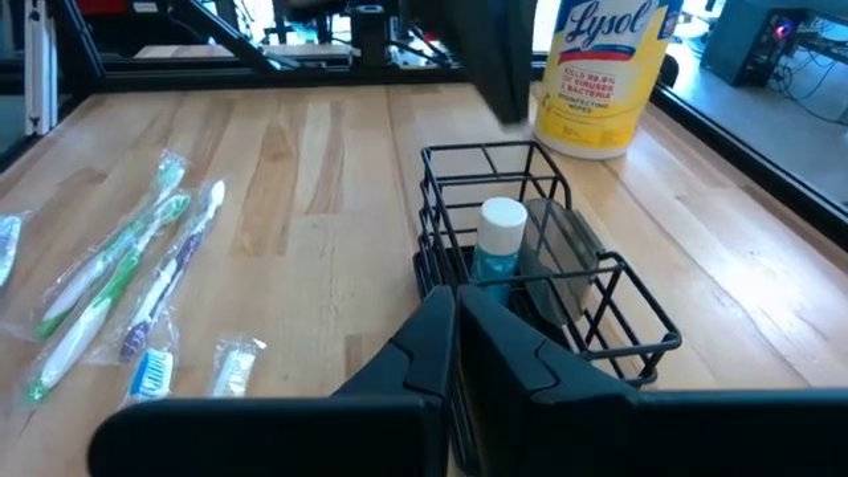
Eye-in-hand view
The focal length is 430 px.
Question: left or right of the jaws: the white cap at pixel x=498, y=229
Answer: Right

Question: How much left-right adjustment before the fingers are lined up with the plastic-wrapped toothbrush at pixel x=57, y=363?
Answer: Left 8.8 inches

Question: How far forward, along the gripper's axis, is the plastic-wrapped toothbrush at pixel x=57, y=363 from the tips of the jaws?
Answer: 4.4 inches

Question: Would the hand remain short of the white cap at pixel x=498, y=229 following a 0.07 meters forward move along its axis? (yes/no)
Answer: Yes

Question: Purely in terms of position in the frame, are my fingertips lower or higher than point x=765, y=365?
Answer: Higher

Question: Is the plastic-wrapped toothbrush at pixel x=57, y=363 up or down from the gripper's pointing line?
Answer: Down

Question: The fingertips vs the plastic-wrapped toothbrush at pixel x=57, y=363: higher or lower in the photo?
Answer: Higher

